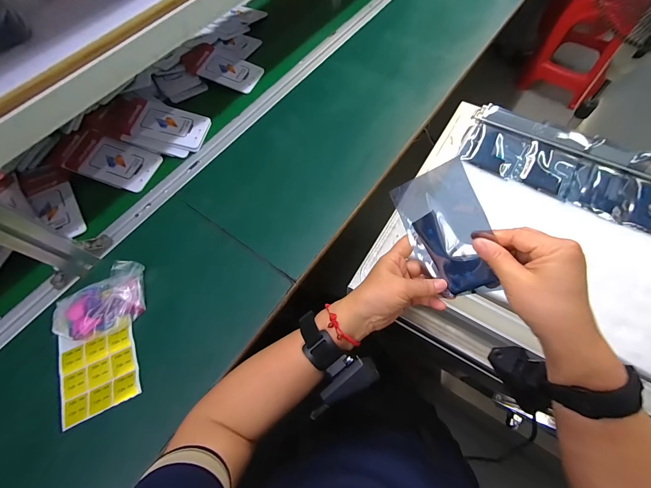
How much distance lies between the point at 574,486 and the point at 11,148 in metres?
0.70

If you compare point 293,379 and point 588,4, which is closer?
point 293,379

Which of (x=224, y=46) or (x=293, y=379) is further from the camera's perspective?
(x=224, y=46)

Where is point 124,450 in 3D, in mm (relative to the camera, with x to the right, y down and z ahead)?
(-266, 273, 389)

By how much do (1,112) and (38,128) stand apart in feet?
0.13

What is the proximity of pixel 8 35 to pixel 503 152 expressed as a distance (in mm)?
745

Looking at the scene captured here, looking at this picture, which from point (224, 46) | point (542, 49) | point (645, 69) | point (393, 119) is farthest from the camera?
point (542, 49)

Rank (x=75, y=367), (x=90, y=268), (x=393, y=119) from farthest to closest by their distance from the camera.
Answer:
(x=393, y=119) > (x=90, y=268) > (x=75, y=367)

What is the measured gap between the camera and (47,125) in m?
0.37

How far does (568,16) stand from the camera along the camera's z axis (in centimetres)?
134.0

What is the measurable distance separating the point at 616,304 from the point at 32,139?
0.82 meters

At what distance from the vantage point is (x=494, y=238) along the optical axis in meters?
0.30

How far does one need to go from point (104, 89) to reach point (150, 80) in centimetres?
26.8

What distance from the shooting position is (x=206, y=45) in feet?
2.23

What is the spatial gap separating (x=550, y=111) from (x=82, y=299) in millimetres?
2039

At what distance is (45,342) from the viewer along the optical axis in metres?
0.43

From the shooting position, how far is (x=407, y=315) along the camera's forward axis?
45.7 cm

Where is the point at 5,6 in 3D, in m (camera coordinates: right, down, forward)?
(-0.374, -0.277, 0.343)

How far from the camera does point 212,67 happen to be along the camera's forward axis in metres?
0.66

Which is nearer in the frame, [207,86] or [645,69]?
[207,86]

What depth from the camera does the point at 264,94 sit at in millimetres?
644

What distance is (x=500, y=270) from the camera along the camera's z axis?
0.920ft

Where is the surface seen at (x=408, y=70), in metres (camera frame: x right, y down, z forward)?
(0.186, -0.387, 0.655)
